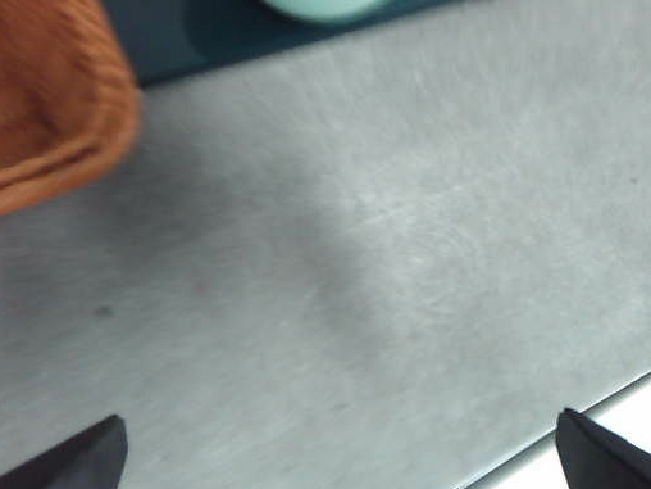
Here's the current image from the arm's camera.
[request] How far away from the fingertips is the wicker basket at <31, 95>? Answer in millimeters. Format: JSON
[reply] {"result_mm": 239}
